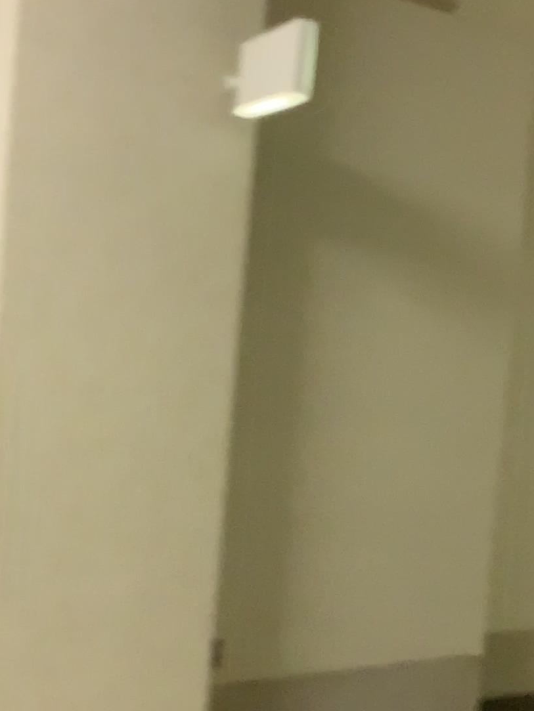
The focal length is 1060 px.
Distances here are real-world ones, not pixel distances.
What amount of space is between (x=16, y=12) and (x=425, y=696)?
9.59ft

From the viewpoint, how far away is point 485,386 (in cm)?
430

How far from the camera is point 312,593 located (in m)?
3.88

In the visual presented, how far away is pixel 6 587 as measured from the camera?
9.62 feet

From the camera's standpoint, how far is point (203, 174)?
3188mm

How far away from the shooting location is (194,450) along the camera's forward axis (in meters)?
3.23

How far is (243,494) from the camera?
370 centimetres

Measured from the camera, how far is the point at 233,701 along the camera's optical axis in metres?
3.73

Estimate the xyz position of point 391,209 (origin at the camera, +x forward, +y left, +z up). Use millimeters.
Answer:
(3963, -462, 544)

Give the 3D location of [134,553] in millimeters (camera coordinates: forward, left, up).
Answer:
(3138, 391, -588)

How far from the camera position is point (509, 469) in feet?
15.5

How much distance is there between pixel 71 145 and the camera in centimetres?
296

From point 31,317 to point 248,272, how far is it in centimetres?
94

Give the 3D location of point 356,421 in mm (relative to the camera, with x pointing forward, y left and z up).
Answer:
(3936, -333, -243)

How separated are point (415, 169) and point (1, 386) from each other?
6.15ft
